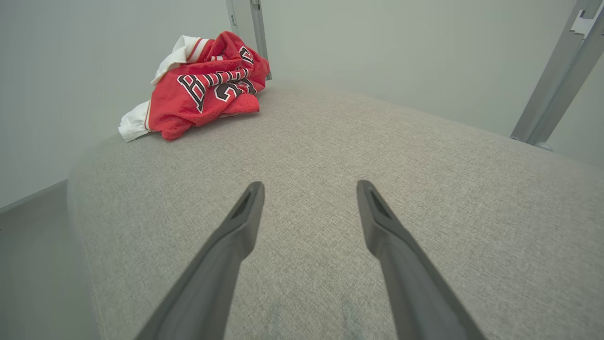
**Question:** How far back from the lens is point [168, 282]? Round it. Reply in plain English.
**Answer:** The camera is separated from point [168, 282] by 19 cm.

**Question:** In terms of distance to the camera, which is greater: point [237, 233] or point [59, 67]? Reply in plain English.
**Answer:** When point [237, 233] and point [59, 67] are compared by camera distance, the farther is point [59, 67].

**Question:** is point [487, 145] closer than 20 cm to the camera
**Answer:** No

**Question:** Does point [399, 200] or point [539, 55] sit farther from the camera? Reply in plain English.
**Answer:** Out of point [399, 200] and point [539, 55], the one further from the camera is point [539, 55].

